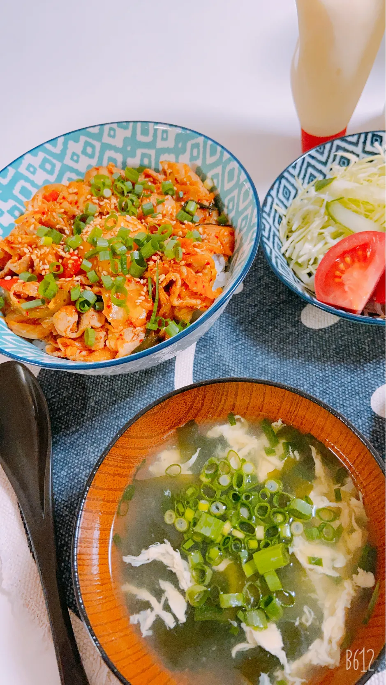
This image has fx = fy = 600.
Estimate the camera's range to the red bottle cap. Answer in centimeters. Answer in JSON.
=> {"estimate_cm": 47.1}
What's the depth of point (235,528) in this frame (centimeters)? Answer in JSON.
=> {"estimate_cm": 34.5}
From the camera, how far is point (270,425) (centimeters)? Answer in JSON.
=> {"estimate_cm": 36.6}
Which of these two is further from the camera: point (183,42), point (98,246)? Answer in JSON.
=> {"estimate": "point (183,42)"}
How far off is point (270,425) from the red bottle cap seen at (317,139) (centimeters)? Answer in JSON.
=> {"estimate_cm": 24.0}
